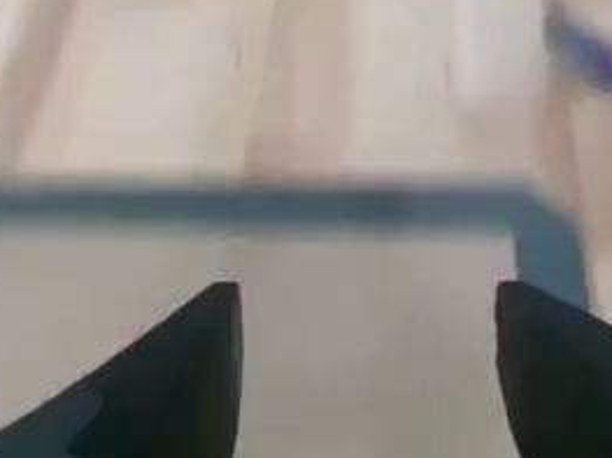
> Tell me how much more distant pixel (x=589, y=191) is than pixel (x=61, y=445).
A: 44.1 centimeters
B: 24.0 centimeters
B
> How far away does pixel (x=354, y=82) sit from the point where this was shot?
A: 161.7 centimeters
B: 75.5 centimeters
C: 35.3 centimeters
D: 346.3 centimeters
C
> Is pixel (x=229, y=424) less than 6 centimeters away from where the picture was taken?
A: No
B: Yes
A
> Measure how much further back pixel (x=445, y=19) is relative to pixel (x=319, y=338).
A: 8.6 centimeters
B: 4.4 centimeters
A
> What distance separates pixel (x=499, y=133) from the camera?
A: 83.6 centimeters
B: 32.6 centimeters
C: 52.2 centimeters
B
